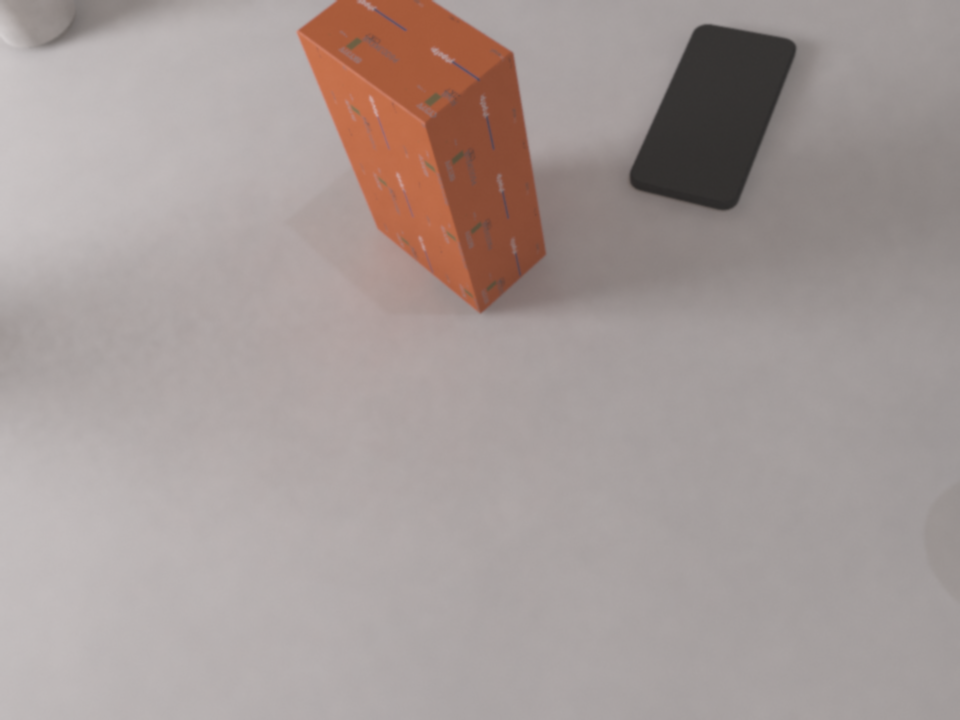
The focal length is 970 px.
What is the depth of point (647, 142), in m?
0.674
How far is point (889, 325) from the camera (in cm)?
58.9
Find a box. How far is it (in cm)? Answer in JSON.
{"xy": [432, 138], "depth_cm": 49.0}
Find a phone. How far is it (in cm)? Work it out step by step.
Location: (713, 116)
Edges: (664, 95), (764, 134)
Size in pixels = sqrt((764 - 664)^2 + (134 - 95)^2) = 107 px
Physical size ≈ 7.7 cm
Depth = focal length * physical size / size in pixels = 970 * 7.7 / 107 = 69.8 cm
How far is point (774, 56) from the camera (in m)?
0.694
